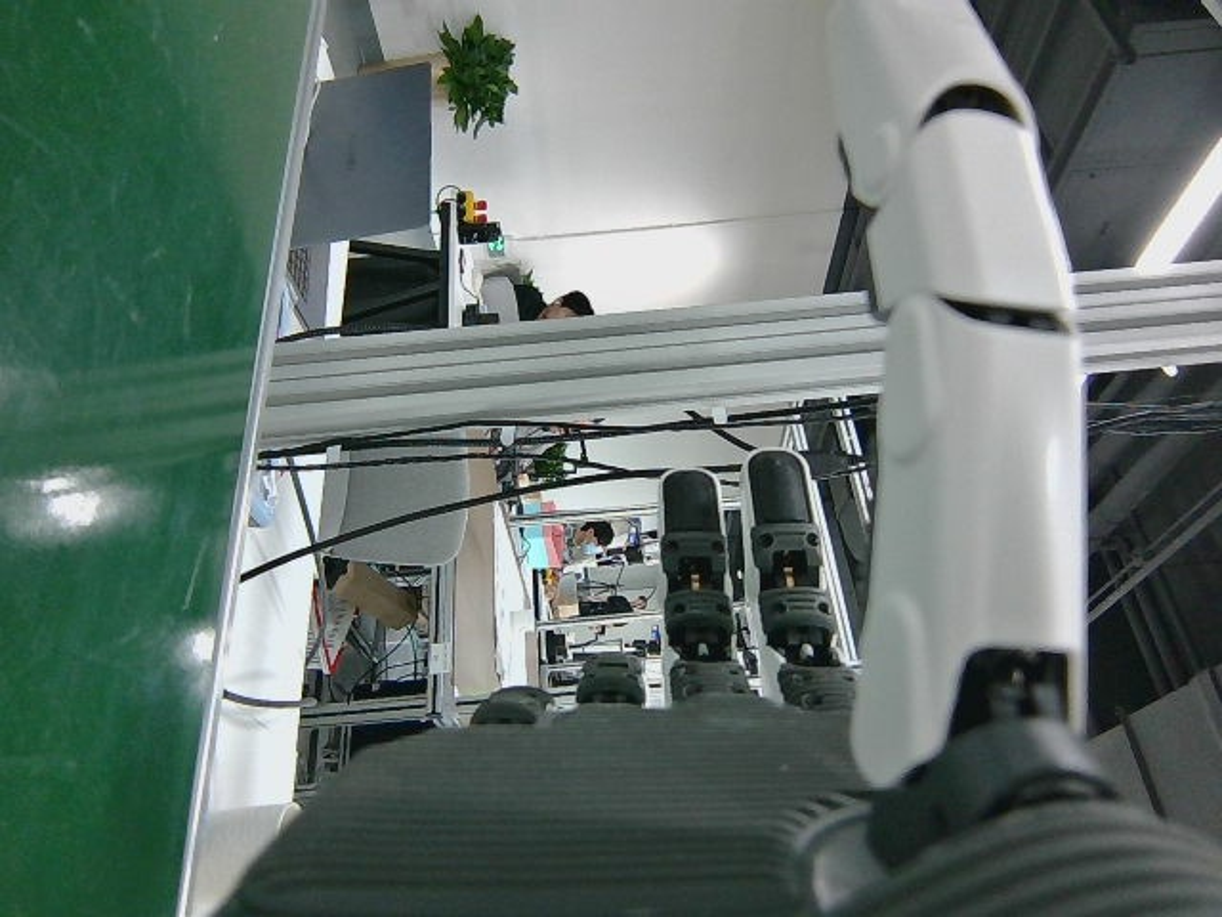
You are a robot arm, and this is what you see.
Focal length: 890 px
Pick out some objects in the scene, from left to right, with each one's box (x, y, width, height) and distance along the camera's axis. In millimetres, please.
1. aluminum profile beam: [260, 262, 962, 185]; 531 mm
2. gray partition panel: [292, 65, 140, 181]; 1199 mm

